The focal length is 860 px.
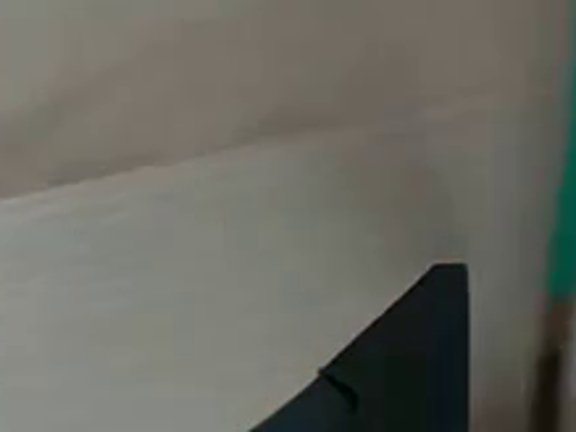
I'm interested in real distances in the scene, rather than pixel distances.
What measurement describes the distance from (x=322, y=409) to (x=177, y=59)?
0.188 feet

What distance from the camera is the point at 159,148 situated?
11.5 centimetres

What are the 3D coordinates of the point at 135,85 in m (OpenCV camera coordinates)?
(-0.018, -0.016, 0.112)

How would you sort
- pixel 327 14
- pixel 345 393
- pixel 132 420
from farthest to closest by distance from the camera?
1. pixel 132 420
2. pixel 327 14
3. pixel 345 393

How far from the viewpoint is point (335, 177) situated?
0.370 ft

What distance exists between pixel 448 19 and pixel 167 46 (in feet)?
0.115

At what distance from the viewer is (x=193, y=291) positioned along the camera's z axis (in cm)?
12.2

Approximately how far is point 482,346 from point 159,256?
46 mm

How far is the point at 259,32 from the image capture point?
0.107 m

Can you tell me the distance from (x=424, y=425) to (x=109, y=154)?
0.066 meters

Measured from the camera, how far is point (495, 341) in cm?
11.8

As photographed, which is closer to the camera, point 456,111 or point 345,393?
point 345,393

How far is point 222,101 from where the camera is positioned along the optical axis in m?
0.111

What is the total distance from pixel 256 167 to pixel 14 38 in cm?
3.3

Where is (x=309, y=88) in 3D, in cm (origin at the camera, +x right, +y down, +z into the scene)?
(0.3, -1.6, 10.9)

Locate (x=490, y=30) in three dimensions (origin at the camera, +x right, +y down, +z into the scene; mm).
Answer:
(25, -23, 102)

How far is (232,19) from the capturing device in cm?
10.7

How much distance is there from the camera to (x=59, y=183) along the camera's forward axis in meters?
0.119

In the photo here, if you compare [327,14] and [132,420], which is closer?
[327,14]

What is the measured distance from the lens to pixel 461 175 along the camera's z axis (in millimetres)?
110

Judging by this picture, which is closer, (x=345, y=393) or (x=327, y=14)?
(x=345, y=393)

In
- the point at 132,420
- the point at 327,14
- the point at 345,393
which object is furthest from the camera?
the point at 132,420
